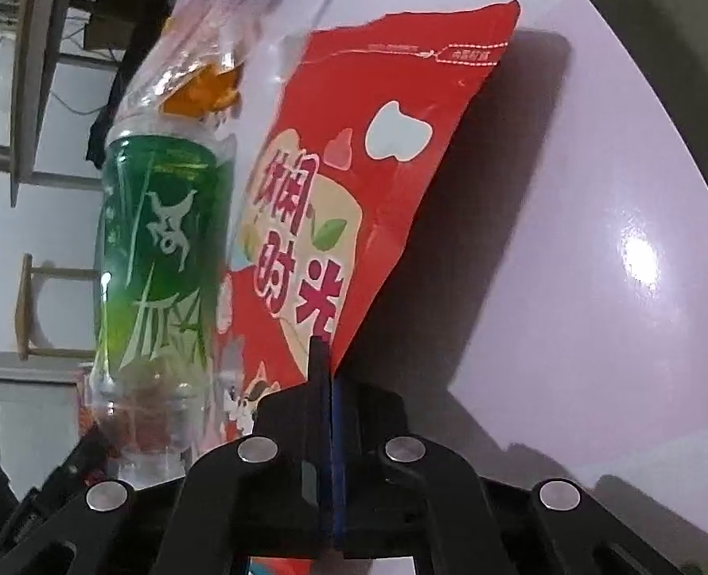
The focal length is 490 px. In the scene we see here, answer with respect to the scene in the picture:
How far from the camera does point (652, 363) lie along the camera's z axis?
9.2cm

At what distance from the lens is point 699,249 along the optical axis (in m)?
0.084

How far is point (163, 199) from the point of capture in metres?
0.253

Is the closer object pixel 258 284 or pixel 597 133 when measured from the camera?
pixel 597 133

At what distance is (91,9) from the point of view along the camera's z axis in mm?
1389

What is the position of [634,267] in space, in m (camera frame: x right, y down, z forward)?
(0.062, -0.003, 0.097)

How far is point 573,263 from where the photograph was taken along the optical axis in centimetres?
11.0

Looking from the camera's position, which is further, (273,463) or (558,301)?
(558,301)

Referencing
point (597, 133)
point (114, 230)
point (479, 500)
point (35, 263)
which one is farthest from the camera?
point (35, 263)

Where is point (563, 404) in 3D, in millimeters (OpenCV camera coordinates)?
(51, 29, 110)

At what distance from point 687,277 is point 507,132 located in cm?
6.4

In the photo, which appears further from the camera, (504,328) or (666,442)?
(504,328)

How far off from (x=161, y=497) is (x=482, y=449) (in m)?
0.087

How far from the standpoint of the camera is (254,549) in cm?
7.4

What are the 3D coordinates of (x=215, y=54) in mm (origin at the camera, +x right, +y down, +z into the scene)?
(-83, -139, 264)

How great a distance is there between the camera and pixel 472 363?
135 mm

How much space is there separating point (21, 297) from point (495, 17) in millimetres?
1855

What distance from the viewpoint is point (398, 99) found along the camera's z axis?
128mm

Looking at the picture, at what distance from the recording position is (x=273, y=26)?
0.829 feet

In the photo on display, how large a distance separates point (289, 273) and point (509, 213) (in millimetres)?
71

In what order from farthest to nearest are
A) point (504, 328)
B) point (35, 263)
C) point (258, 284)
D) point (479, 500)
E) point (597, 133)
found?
point (35, 263) > point (258, 284) > point (504, 328) > point (597, 133) > point (479, 500)

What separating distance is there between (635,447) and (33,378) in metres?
1.939

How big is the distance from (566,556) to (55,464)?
213.4 centimetres
